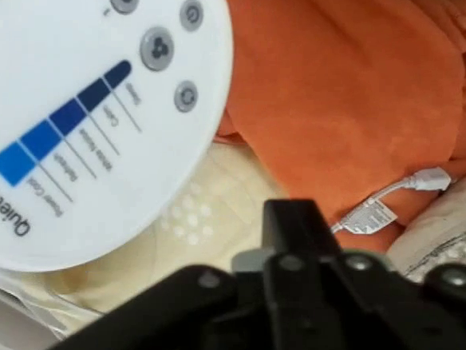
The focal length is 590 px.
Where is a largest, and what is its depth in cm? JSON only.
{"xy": [156, 48], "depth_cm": 21.7}
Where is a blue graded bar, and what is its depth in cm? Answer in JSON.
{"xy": [61, 123], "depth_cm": 20.1}
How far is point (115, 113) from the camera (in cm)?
21.4
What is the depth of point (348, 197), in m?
0.622
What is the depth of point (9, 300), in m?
1.526
